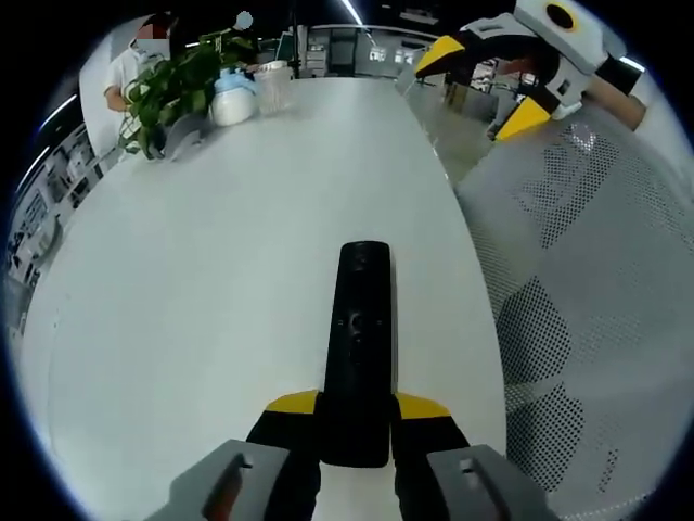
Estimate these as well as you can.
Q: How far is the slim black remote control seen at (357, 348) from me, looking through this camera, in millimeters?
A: Close to 126 millimeters.
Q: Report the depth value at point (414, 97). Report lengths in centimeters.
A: That's 324.8 centimeters.
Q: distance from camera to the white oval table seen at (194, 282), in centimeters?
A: 16.2 centimeters.
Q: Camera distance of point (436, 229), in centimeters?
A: Looks like 20.8 centimeters.
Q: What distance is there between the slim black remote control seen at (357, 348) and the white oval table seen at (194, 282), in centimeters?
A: Roughly 15.0 centimeters in a straight line.
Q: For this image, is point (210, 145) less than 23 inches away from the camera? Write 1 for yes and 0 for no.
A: 1
